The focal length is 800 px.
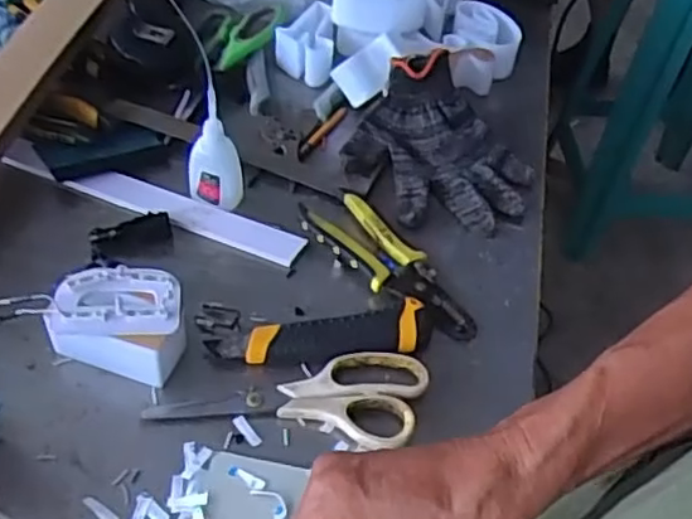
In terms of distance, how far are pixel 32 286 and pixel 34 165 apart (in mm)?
129

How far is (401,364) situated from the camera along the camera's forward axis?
1.870ft

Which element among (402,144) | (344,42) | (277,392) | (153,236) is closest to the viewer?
(277,392)

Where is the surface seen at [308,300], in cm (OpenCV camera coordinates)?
(-2.9, 3.2, 61.9)

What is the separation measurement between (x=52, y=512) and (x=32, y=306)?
13.5 cm

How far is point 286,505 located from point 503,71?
52.9 cm

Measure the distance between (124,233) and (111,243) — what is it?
1.3 cm

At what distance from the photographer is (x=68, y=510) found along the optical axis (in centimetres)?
48.6

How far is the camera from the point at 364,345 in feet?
1.89

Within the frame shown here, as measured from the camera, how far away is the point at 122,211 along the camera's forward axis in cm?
65.8

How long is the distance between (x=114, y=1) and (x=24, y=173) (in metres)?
0.23

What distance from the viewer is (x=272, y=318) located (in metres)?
0.60

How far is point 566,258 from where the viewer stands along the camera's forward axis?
171.2 centimetres

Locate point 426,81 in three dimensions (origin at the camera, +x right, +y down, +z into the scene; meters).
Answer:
(0.073, -0.162, 0.723)

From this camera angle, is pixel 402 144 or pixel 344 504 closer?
pixel 344 504

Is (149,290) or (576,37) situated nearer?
(149,290)

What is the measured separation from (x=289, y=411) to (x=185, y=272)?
156 millimetres

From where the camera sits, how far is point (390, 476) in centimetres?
32.4

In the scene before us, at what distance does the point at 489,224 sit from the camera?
683 millimetres

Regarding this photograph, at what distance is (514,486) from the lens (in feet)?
1.05

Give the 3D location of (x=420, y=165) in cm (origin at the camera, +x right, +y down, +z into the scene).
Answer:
(6.8, -8.6, 72.7)

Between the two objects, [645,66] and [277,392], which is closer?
[277,392]

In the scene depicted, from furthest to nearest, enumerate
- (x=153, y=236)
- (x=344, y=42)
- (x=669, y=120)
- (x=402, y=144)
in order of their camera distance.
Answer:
(x=669, y=120)
(x=344, y=42)
(x=402, y=144)
(x=153, y=236)
